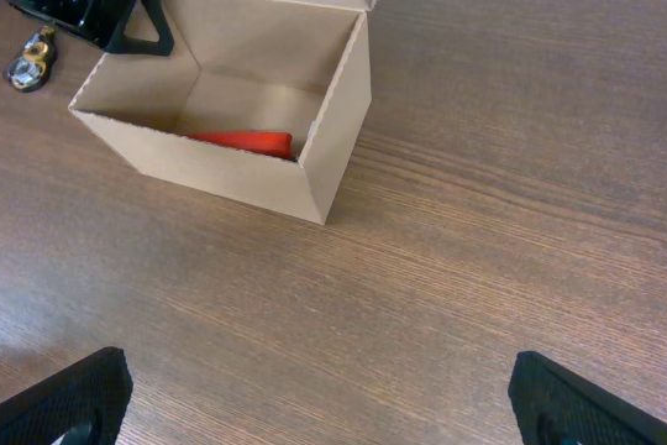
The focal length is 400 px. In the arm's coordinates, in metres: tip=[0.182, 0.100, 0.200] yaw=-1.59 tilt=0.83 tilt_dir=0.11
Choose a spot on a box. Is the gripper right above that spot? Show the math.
Box: at (263, 69)
Where the gripper would land: (362, 381)
Error right in the picture ≈ -0.086 m
Error up in the picture ≈ 0.280 m
Picture right, in the arm's axes = (cos(yaw), sin(yaw)) = (cos(-1.59), sin(-1.59)) = (-0.019, -1.000)
Picture up, in the arm's axes = (-sin(yaw), cos(yaw)) = (1.000, -0.019)
Move = error right × picture right + error up × picture up = -0.086 × (-0.019, -1.000) + 0.280 × (1.000, -0.019) = (0.282, 0.081) m
New position = tip + move = (0.182, 0.100) + (0.282, 0.081) = (0.464, 0.181) m
Length of the move = √(0.282² + 0.081²) = 0.293 m
Lined up (within 0.02 m)? 0.293 ≥ 0.02, so no
